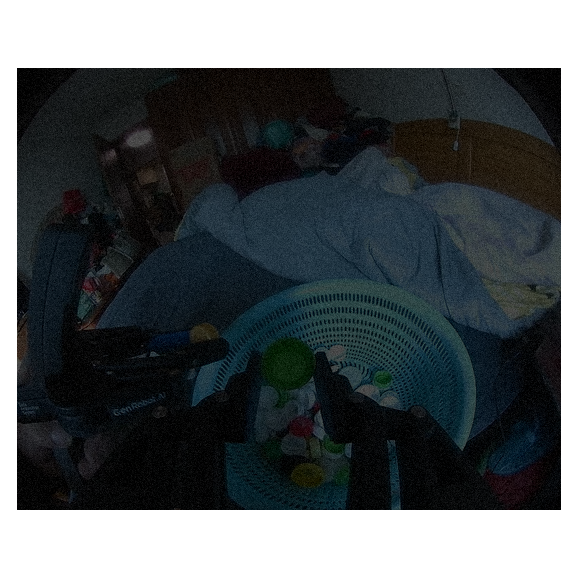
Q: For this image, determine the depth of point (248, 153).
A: 149.9 centimetres
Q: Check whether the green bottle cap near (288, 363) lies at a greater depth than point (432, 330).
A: nope
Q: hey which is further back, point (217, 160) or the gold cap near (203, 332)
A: point (217, 160)
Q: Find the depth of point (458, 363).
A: 18.3 centimetres
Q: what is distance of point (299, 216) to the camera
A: 73.4 centimetres
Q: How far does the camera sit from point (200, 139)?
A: 128.7 centimetres
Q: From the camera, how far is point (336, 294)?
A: 35.3 centimetres
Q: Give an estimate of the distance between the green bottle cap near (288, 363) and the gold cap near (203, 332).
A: 9.0 centimetres
